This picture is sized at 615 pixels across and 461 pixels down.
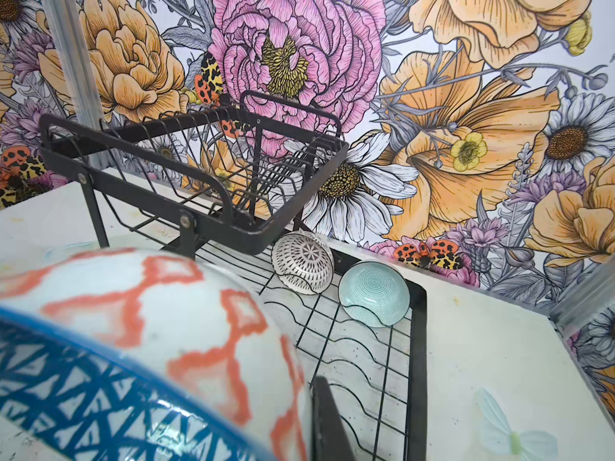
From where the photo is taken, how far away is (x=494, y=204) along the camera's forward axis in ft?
1.707

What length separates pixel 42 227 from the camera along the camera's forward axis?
47.5cm

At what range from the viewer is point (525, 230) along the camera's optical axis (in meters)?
0.527

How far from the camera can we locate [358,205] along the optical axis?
59.8cm

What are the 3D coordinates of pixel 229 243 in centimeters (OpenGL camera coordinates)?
(-5.2, -0.9, -17.3)

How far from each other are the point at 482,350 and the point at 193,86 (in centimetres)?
75.4

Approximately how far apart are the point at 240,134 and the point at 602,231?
74.4cm

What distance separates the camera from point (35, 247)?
0.437 meters

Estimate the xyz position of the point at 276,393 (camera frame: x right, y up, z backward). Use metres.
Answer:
(-0.007, -0.037, -0.060)

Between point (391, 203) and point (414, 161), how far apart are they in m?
0.094

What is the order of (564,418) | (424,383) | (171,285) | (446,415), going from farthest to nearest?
(564,418) > (446,415) > (424,383) > (171,285)

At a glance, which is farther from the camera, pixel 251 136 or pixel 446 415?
pixel 251 136

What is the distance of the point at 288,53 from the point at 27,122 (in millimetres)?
568

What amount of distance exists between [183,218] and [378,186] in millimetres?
463

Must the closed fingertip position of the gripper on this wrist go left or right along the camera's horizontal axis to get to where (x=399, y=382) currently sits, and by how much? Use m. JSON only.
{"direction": "right", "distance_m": 0.128}

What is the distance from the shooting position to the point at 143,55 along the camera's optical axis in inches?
22.62

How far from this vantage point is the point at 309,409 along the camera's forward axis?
73 millimetres

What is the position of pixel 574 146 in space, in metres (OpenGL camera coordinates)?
(0.446, 0.131, -0.445)

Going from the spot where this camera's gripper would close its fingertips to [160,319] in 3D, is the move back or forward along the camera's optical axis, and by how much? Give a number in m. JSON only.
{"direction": "back", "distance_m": 0.038}

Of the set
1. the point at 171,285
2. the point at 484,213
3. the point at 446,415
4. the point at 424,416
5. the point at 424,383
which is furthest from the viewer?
the point at 484,213

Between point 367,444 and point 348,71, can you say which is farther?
point 348,71

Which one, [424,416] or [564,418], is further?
[564,418]

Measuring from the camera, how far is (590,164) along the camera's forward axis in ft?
1.480

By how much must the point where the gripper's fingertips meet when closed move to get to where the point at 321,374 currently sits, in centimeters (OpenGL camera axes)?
(2.1, -12.7, -24.7)

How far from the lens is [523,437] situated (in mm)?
344

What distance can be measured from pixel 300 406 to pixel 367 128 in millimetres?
521

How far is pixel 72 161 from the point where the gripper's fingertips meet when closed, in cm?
22.9
